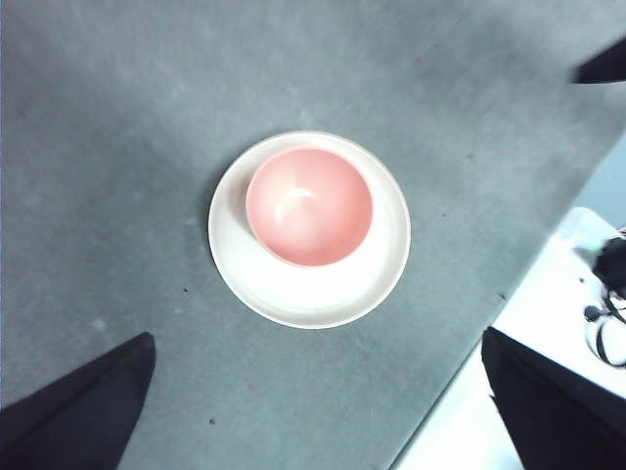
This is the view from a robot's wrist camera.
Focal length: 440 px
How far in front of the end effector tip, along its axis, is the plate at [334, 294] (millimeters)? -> That'd be 290 mm.
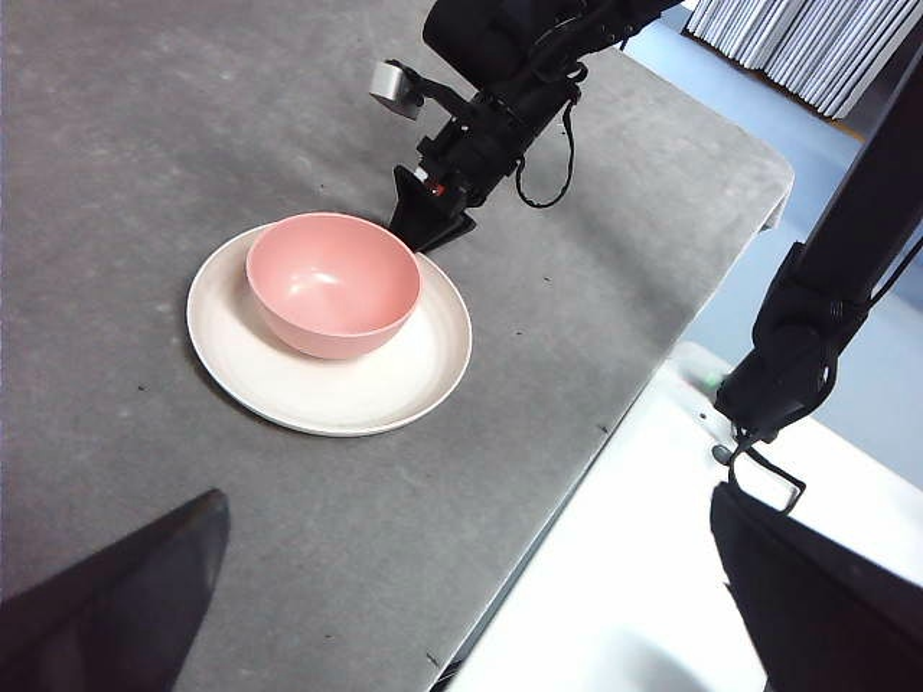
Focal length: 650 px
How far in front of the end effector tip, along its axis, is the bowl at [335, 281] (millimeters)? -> That'd be 393 mm.
